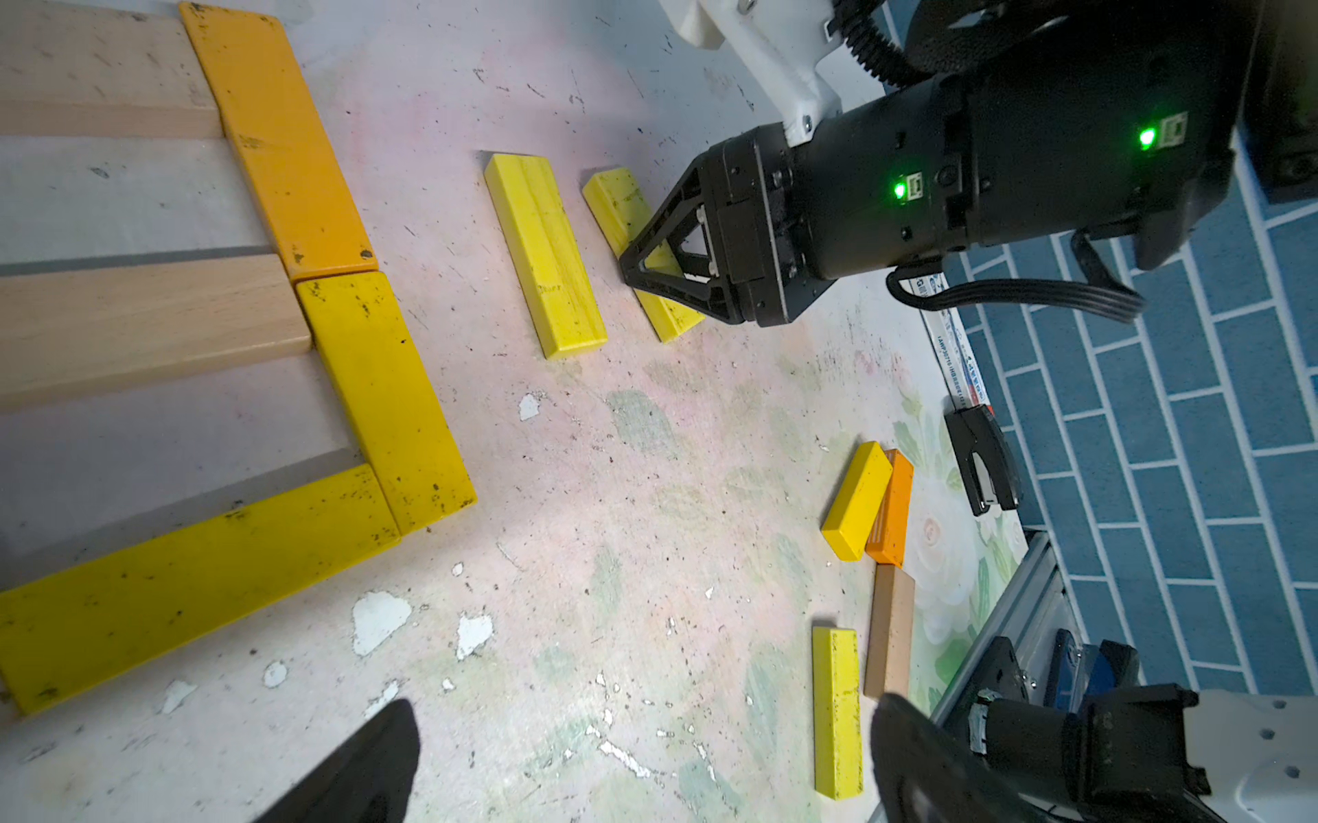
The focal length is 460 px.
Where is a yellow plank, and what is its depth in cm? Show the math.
Pixel: (103, 615)
Edge pixels: (173, 532), (209, 631)
Span in pixels = √((209 - 173)² + (631 - 532)²) = 105 px
Actual span ≈ 2.8 cm
Depth = focal length · actual span / span in pixels = 460 · 2.8 / 105 = 12.3 cm
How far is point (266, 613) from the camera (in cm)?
15.1
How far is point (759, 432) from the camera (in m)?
0.303
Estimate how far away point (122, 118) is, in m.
0.145
